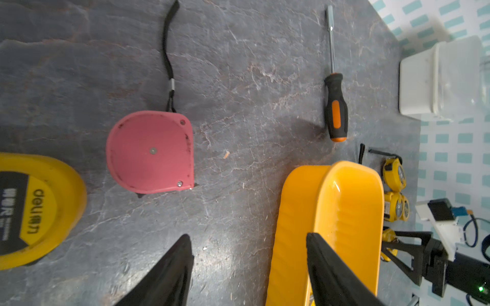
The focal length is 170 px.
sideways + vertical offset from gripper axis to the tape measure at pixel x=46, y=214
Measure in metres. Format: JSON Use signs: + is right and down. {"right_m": -0.109, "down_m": -0.016}
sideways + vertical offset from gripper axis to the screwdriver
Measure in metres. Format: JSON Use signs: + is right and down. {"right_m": 0.131, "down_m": -0.018}
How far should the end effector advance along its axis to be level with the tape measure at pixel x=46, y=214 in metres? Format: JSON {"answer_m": 0.006}
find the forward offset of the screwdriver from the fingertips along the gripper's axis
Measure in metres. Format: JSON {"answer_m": 0.187}
